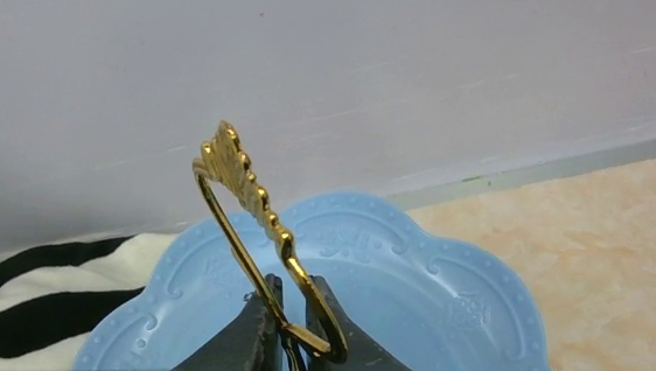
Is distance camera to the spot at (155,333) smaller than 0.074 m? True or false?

false

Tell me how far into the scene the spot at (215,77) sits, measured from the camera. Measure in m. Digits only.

0.374

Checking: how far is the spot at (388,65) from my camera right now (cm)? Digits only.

39.1

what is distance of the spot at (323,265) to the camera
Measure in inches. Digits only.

6.6

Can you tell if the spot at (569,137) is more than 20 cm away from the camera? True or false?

true

